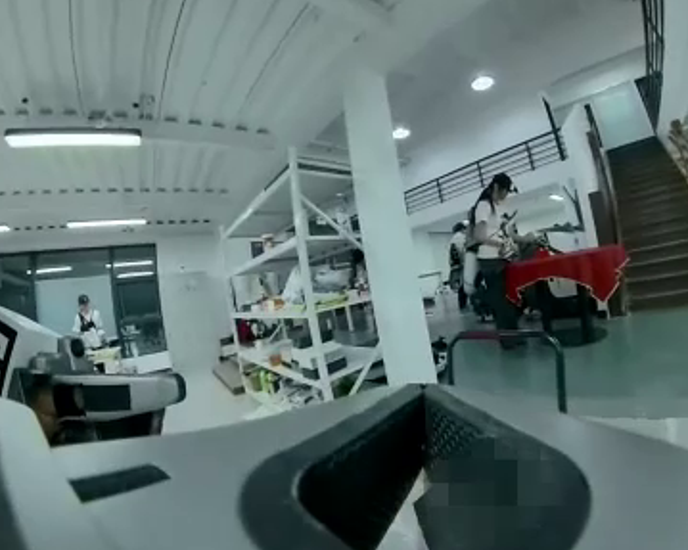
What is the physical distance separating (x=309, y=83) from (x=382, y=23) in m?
0.99

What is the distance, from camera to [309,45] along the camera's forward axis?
1.85m

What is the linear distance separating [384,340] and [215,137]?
259.1 centimetres

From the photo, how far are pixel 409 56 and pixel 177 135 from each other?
89.42 inches

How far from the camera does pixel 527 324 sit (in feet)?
8.85

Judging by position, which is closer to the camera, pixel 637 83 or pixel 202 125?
pixel 202 125

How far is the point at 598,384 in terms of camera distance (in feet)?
3.95

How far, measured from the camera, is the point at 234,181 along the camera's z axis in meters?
4.36

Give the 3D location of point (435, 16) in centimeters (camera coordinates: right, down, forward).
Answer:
(47.1, -160.5, 133.0)

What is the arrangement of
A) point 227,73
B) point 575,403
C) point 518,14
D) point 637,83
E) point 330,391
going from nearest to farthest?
point 575,403 < point 330,391 < point 227,73 < point 518,14 < point 637,83

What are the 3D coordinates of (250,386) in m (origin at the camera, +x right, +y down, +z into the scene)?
(-1.038, 1.189, 3.147)

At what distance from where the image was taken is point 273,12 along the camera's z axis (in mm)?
1515

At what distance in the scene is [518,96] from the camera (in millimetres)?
5843

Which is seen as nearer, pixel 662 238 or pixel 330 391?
pixel 330 391

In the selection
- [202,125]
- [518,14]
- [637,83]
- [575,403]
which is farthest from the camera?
[637,83]

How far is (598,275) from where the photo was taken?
1515 mm

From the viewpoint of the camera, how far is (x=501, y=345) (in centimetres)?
237.1

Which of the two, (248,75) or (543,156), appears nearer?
(248,75)

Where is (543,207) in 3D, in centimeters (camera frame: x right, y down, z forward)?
(541.0, -182.0, 654.9)

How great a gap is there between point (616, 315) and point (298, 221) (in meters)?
2.99

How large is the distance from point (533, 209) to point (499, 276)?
627.7 centimetres

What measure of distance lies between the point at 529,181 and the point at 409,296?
612.9cm

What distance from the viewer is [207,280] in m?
5.99
